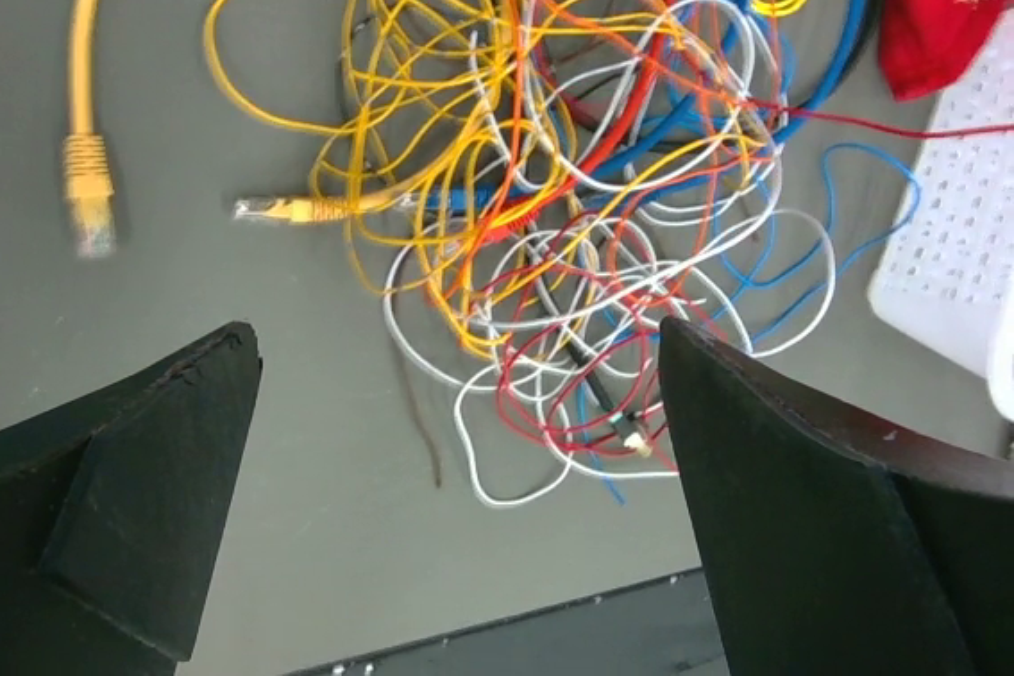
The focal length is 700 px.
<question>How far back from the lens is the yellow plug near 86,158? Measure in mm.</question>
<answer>246 millimeters</answer>
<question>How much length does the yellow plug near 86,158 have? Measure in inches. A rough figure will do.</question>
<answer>2 inches</answer>
